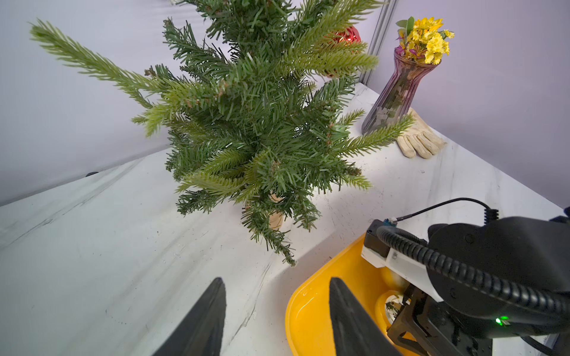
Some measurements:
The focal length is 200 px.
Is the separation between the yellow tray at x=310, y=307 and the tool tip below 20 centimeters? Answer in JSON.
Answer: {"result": false}
